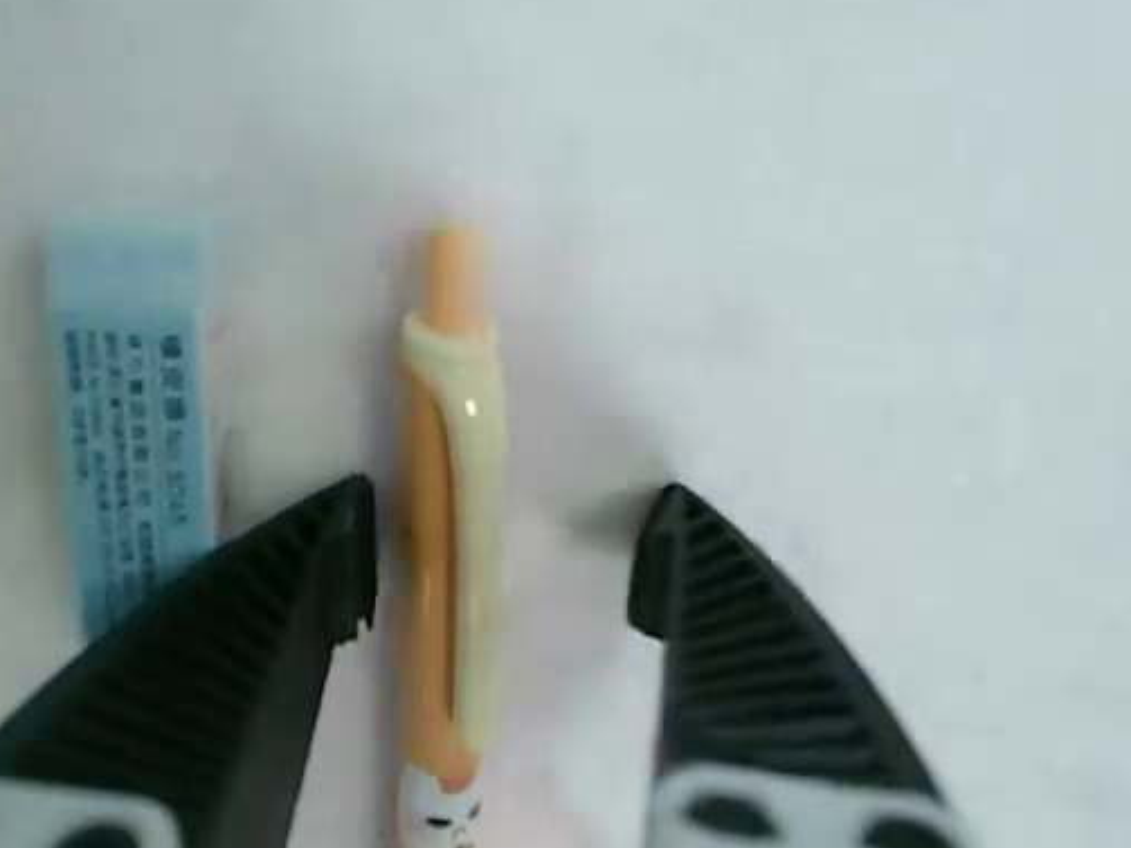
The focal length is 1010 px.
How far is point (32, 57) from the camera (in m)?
0.118
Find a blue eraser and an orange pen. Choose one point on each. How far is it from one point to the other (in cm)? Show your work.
Blue eraser: pixel (129, 446), depth ≈ 12.5 cm
Orange pen: pixel (444, 547), depth ≈ 13.5 cm
Offset across the image ≈ 4.1 cm
Depth offset = 13.5 - 12.5 = 1.0 cm
Straight-line distance = sqrt(offset across the image^2 + depth offset^2) = sqrt(4.1^2 + 1.0^2) = 4.2 cm
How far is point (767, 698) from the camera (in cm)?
9.2
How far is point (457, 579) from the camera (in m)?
0.134
